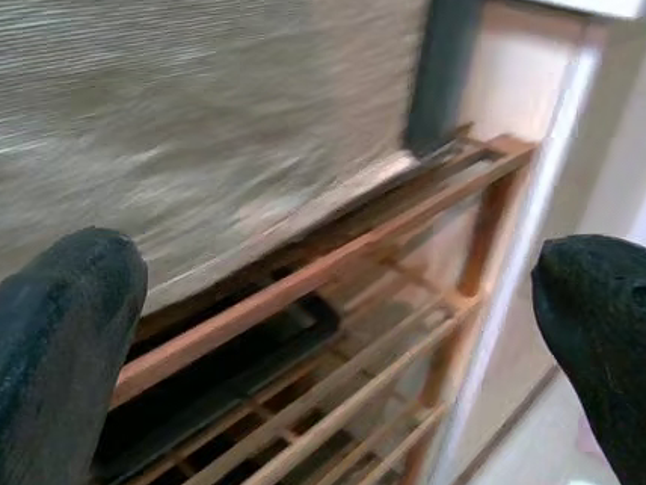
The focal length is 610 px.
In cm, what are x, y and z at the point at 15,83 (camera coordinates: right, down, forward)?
(-10.3, -5.3, 19.5)

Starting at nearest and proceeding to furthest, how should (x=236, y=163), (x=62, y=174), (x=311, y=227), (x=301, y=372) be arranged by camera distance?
(x=62, y=174) < (x=236, y=163) < (x=311, y=227) < (x=301, y=372)

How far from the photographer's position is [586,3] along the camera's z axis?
0.500m

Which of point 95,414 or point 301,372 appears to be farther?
point 301,372

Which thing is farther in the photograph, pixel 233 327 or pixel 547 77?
pixel 547 77

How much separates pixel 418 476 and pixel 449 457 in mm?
48

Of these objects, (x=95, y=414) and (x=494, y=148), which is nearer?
(x=95, y=414)

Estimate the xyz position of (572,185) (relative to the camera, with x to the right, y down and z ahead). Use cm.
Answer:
(26.0, -6.1, 64.9)

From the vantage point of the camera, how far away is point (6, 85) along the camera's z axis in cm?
19.3

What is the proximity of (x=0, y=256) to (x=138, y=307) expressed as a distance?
0.143 metres

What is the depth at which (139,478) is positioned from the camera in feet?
1.467

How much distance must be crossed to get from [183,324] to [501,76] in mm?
412

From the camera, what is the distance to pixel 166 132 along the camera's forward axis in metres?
0.251

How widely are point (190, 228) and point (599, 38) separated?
1.351ft

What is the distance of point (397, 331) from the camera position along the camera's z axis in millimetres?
622

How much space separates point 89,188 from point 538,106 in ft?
1.522

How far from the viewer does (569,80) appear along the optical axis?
1.800 feet

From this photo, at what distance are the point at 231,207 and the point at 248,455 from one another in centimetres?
25.6

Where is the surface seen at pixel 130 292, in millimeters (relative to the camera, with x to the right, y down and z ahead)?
(-30, 8, 95)

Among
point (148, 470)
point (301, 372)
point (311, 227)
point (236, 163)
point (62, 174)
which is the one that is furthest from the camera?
point (301, 372)

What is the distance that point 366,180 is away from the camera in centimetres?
39.1

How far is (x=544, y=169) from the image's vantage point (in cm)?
59.6

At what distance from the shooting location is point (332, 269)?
1.259 ft
